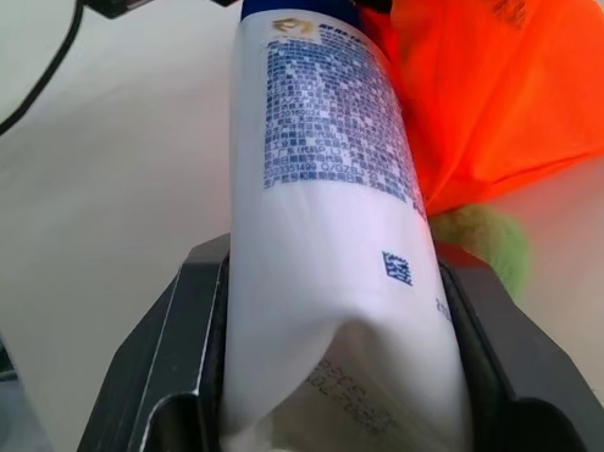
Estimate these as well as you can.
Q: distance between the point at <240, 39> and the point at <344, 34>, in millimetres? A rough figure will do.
22

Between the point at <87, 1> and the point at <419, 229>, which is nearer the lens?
point at <419, 229>

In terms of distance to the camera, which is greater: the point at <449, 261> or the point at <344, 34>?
point at <344, 34>

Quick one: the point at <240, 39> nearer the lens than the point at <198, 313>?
no

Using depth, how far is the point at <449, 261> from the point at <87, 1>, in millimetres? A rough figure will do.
104

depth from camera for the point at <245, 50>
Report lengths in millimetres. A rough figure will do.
96

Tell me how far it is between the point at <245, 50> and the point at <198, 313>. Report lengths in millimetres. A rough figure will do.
57

